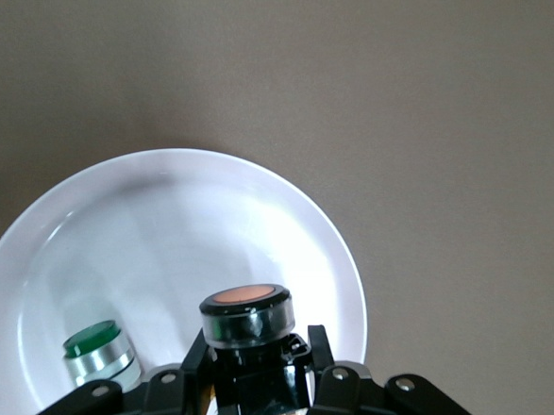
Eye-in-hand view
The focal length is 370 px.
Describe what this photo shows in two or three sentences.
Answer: A round white plate sits on a plain grey-brown surface, with a small cylinder with a green top and a silver band resting on it. In front, black gripper parts with visible screws come in from the bottom edge. Between them is another short cylinder, with a silver band, a black rim and an orange-brown top.
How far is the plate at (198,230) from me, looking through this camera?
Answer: 183 mm
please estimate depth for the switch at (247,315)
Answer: 124 mm
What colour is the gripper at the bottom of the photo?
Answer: Black
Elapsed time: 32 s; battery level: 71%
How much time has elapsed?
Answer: The elapsed time is 32 seconds.
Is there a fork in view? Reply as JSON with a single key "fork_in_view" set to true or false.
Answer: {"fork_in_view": false}
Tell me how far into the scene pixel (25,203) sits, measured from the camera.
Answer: 176 mm
